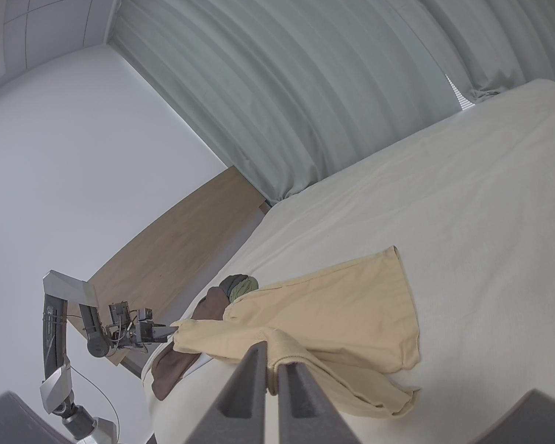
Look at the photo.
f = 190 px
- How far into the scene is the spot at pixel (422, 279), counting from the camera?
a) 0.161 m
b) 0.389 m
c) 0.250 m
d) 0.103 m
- c)
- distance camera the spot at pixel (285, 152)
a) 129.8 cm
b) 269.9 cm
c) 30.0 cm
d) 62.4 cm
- a)
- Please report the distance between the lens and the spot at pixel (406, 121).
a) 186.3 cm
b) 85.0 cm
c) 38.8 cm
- b)
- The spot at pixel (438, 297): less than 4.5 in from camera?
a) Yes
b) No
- b)
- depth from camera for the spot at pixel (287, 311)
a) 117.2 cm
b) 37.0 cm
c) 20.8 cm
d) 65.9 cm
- b)
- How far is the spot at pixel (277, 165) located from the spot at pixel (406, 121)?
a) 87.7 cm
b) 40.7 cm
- a)
